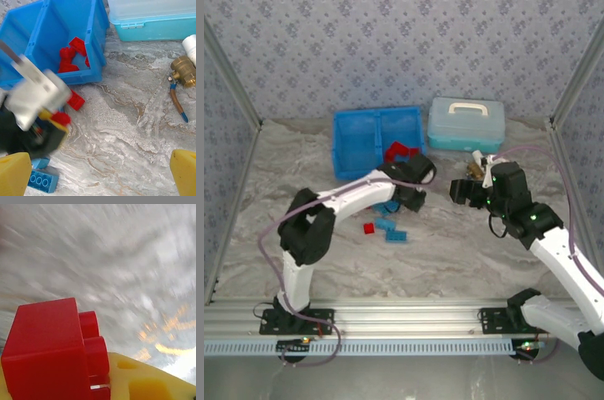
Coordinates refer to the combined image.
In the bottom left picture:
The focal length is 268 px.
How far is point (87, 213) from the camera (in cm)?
15.2
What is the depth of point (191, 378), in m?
0.155
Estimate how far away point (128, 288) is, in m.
0.154
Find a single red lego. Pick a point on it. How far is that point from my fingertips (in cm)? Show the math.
Where the fingertips would meet: pixel (64, 368), depth ≈ 9.3 cm
Single red lego: pixel (47, 371), depth ≈ 5.5 cm
Forward = object depth − fingertip depth = 5.5 − 9.3 = -3.8 cm
Right of the fingertips ≈ -0.4 cm
Down from the fingertips ≈ -1.4 cm
Straight-line distance = √(forward² + right² + down²) = √((-3.8)² + (-0.4)² + (-1.4)²) = 4.1 cm
